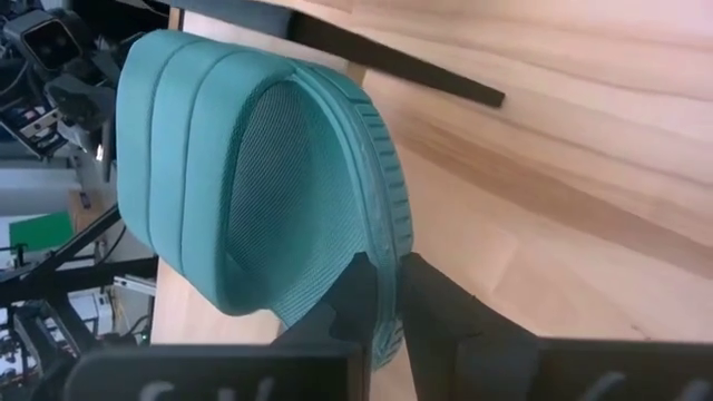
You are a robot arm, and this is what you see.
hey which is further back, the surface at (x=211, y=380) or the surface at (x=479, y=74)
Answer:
The surface at (x=479, y=74)
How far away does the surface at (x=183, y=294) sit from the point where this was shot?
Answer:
312 millimeters
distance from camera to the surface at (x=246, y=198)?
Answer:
156 millimeters
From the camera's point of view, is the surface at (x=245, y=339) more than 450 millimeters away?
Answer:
No
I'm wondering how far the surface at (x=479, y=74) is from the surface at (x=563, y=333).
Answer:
189 millimeters
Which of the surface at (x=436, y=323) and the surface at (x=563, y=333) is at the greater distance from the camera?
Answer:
The surface at (x=563, y=333)
